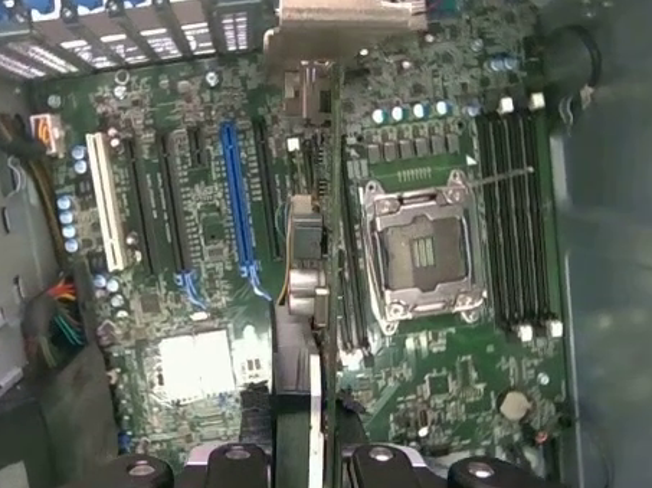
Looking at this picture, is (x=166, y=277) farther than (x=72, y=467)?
Yes

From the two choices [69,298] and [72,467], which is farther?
[69,298]

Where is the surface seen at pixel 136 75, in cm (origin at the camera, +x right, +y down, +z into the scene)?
(-11.9, -10.6, 34.4)

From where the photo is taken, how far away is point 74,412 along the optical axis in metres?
0.283

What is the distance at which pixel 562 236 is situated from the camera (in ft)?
1.273

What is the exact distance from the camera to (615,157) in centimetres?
32.1

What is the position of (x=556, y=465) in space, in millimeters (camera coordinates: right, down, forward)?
(165, 160, 426)

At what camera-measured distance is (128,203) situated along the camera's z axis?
35.1 cm

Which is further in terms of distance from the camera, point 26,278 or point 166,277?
point 166,277

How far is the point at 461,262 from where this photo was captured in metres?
0.384

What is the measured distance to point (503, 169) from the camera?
0.379 metres

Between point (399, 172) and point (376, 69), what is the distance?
6.7 cm

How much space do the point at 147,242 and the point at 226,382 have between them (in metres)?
0.105

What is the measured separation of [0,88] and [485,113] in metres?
0.292

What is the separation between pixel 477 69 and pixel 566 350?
198 millimetres

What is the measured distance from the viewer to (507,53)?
1.221 feet

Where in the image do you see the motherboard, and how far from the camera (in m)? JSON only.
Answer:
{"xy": [174, 200], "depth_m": 0.356}

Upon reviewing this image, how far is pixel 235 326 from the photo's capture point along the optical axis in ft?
1.216
